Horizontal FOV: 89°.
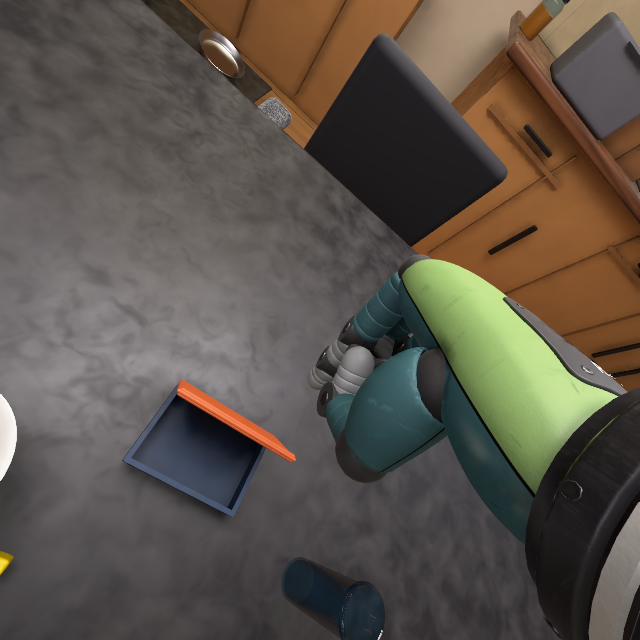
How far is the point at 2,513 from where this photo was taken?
28.1 cm

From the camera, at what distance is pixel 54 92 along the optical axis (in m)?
0.439

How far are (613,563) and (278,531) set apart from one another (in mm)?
419

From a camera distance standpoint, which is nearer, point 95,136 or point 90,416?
point 90,416

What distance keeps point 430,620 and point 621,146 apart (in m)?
1.868

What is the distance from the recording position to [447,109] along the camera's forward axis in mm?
693

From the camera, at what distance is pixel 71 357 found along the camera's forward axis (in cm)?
34.5

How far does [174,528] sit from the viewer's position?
0.340 metres

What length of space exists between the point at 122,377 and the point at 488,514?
64.0 centimetres

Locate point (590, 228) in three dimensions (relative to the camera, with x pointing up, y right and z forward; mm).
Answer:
(451, 1332, 1600)

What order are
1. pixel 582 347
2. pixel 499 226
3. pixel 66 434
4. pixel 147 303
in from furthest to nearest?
pixel 582 347 > pixel 499 226 > pixel 147 303 > pixel 66 434

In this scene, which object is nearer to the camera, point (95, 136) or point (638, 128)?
point (95, 136)

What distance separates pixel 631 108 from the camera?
1.219 meters

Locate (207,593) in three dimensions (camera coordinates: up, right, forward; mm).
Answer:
(-282, -116, 335)

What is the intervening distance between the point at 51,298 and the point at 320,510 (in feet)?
1.341

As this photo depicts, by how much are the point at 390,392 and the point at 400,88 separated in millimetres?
795

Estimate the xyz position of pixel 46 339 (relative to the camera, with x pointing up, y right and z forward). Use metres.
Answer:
(-0.020, -0.286, 0.339)

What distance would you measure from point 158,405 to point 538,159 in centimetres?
178.9

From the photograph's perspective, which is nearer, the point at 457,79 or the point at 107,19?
the point at 107,19

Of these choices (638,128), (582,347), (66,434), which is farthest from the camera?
(582,347)

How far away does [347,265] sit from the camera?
24.61 inches

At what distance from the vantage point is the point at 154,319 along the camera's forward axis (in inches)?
15.88

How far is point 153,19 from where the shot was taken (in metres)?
0.585
